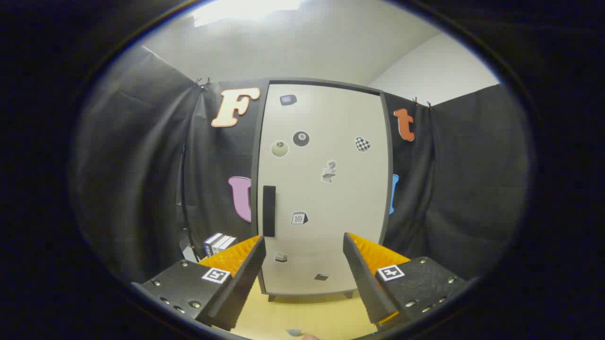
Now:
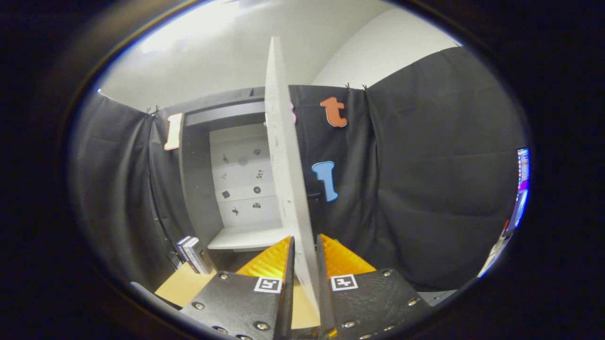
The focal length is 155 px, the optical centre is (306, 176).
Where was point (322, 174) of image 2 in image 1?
hidden
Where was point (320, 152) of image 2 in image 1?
hidden
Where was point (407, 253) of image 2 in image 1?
hidden
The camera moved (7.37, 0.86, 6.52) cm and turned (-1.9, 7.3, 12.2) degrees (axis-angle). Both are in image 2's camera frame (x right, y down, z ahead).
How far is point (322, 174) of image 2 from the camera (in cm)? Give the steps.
Match in image 1: hidden, so can't triangulate
Depth by eye ≈ 45.3 cm
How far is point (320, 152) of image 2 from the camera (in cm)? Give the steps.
Match in image 1: hidden, so can't triangulate
Depth by eye ≈ 44.7 cm
